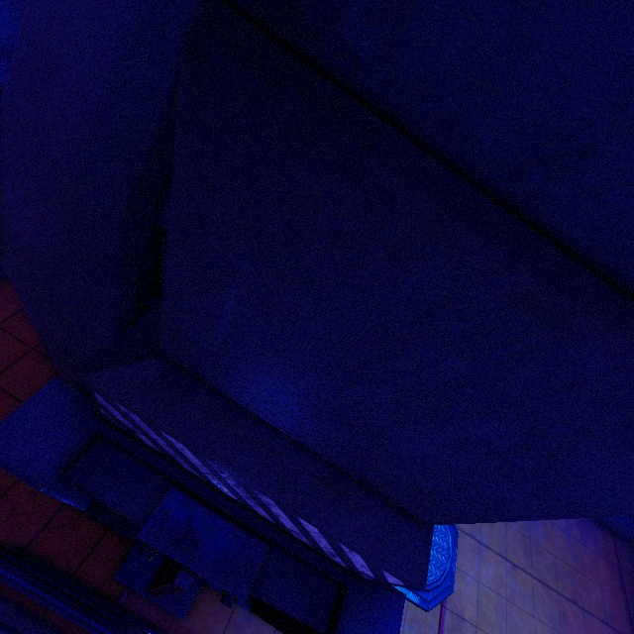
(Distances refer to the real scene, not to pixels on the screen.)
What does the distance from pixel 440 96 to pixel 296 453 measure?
6.94 ft

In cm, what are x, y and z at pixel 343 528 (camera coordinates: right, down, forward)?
(19, 153, 229)

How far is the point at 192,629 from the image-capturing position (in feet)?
14.2

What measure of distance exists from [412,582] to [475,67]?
3.04 m

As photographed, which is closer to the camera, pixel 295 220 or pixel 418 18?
pixel 418 18

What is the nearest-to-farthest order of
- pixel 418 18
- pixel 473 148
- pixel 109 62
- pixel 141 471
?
pixel 418 18, pixel 473 148, pixel 109 62, pixel 141 471

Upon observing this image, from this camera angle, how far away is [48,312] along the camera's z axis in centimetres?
338

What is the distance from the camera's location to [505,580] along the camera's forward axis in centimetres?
654

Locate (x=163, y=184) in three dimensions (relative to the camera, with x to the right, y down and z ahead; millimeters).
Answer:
(-1401, -1211, 2902)

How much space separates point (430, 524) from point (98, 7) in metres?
4.01

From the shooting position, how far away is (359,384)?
1.39 meters

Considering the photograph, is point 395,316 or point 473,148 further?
point 395,316

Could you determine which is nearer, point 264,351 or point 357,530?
point 264,351

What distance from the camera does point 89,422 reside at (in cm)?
286

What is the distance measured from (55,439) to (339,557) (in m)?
2.64

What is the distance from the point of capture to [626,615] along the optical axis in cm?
728

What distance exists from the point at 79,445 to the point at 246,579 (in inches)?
73.9

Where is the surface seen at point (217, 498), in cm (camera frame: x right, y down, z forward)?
(-93, 169, 295)

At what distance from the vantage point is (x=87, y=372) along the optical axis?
2.19 m

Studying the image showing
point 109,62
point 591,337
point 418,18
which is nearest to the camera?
point 418,18

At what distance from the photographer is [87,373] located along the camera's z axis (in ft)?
7.16

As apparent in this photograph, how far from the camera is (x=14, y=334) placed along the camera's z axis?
5.30 meters

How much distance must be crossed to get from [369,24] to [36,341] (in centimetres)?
692
